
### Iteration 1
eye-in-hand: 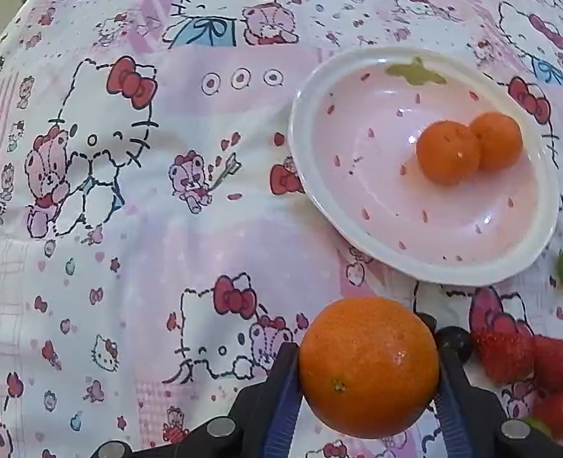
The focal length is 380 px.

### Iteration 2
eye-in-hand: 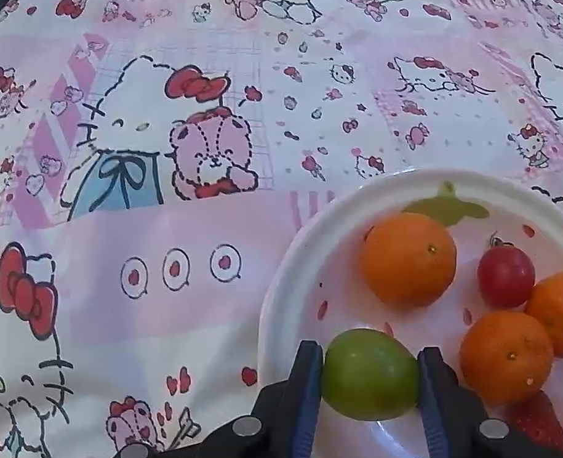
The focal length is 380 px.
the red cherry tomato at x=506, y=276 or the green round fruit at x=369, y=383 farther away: red cherry tomato
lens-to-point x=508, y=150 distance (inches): 7.9
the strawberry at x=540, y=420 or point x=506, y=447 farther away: strawberry at x=540, y=420
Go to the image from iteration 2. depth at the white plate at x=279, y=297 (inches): 5.9
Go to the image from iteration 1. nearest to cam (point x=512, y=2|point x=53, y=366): point x=53, y=366
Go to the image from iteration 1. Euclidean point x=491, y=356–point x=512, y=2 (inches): 16.4
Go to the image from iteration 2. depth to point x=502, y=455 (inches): 2.2
